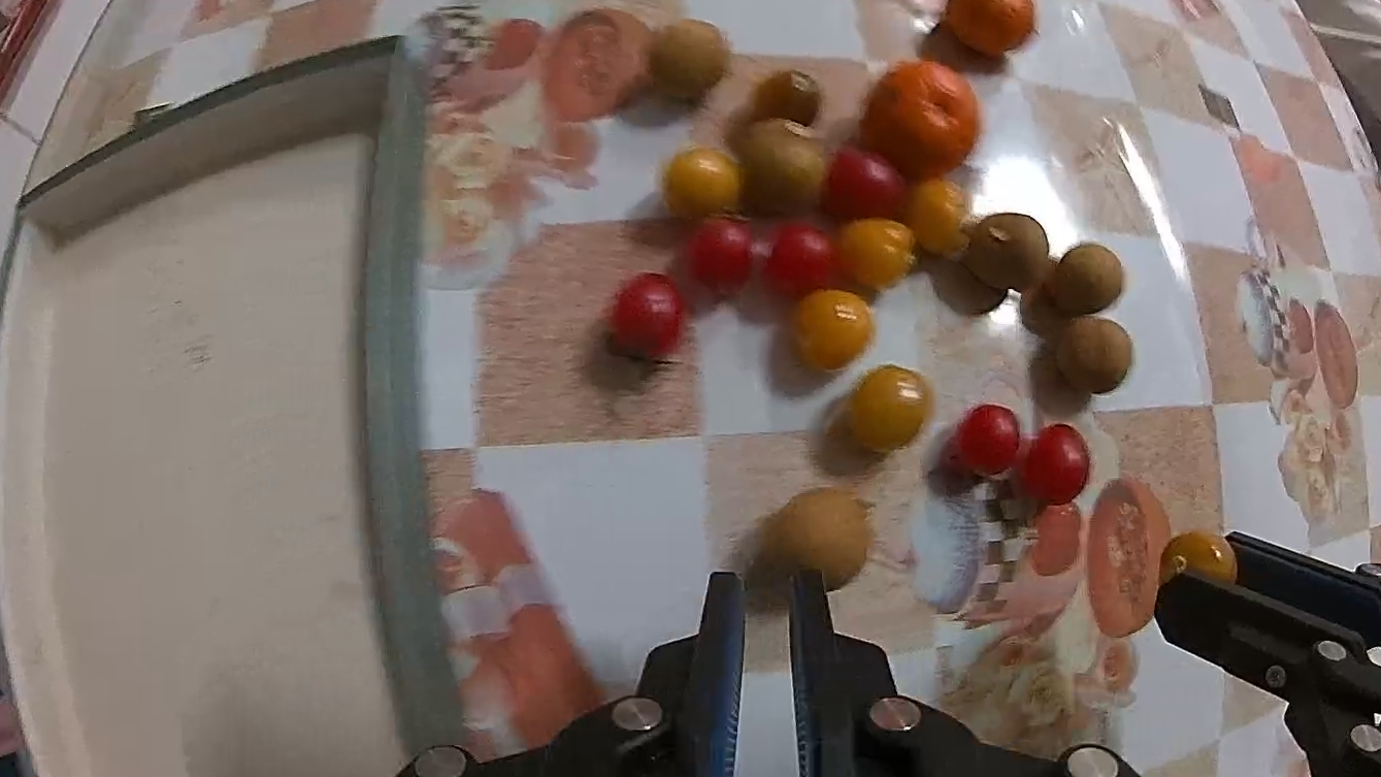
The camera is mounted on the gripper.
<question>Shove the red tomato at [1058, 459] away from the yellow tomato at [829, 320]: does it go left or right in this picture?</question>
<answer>right</answer>
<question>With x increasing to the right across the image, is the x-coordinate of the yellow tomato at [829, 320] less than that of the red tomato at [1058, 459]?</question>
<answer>yes</answer>
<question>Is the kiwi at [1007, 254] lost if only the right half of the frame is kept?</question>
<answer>no</answer>
